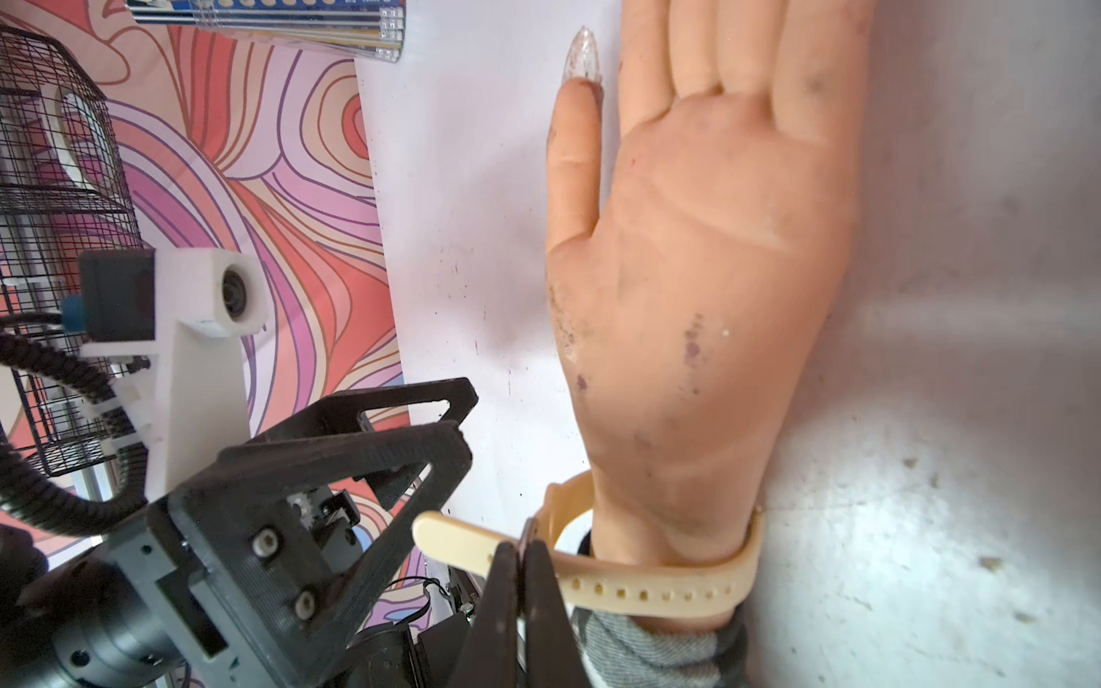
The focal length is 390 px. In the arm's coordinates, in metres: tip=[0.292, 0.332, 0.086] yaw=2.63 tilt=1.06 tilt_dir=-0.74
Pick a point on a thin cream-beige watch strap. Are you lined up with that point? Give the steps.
Thin cream-beige watch strap: at (656, 590)
Spot straight below the gripper: (641, 515)
Gap right in the picture ~ 0.012 m
Gap up in the picture ~ -0.012 m
Picture right, in the arm's axes = (cos(yaw), sin(yaw)) = (cos(2.63), sin(2.63)) = (-0.872, 0.490)
Picture up, in the arm's axes = (-sin(yaw), cos(yaw)) = (-0.490, -0.872)
Move = gap right * picture right + gap up * picture up = 0.012 * (-0.872, 0.490) + (-0.012) * (-0.490, -0.872) = (-0.005, 0.016) m
Target = tip + move = (0.292, 0.332) + (-0.005, 0.016) = (0.287, 0.348) m
Distance to move = sqrt((-0.005)**2 + 0.016**2) = 0.017 m
Lined up (within 0.02 m)? 0.017 < 0.02, so yes
